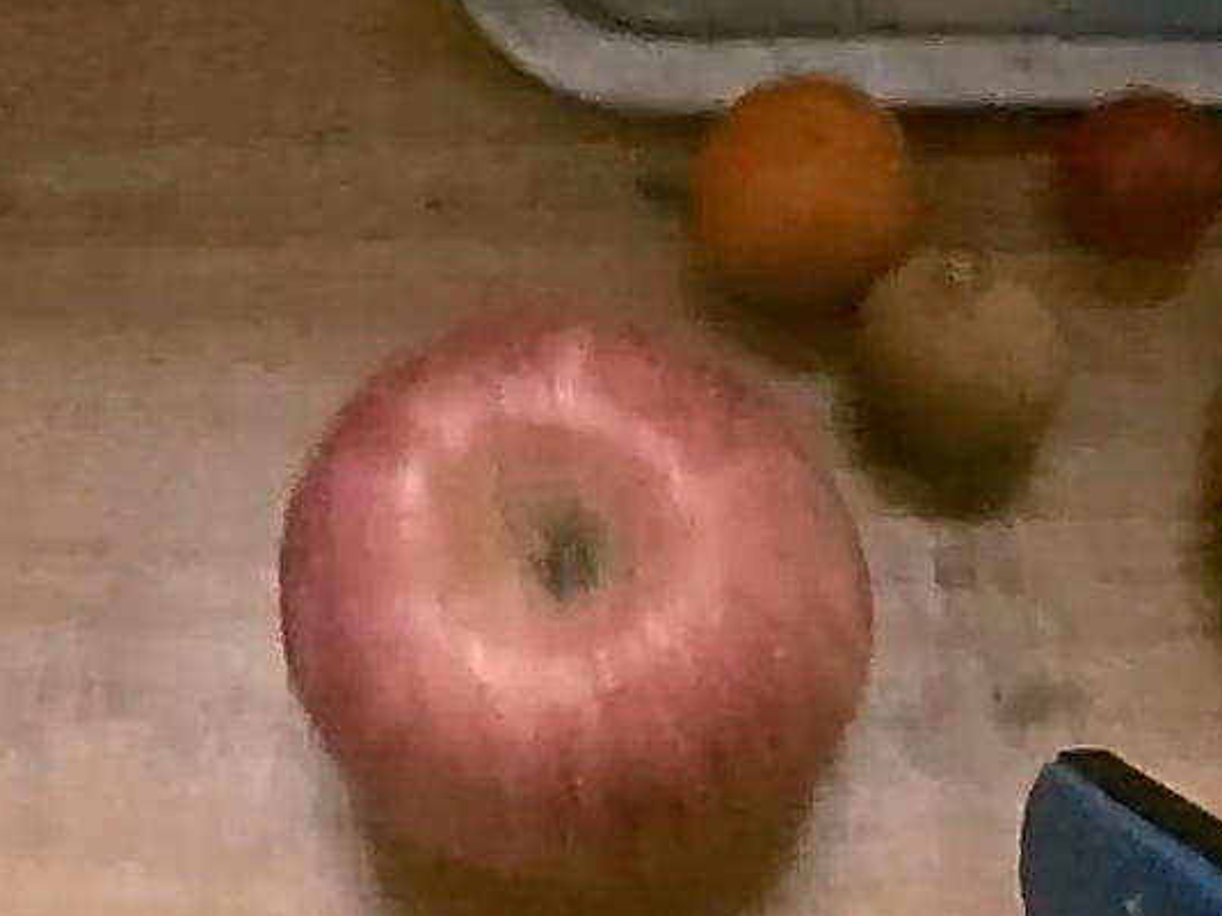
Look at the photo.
Input: Which is larger in real life: the large apple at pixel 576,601 or the orange at pixel 805,199?
A) the large apple
B) the orange
Output: A
Input: Find the large apple in the image. Is the orange at pixel 805,199 to the right or left of it?
A) left
B) right
Output: B
Input: in the photo, does the orange at pixel 805,199 have to go down or up to get to the large apple?
A) down
B) up
Output: A
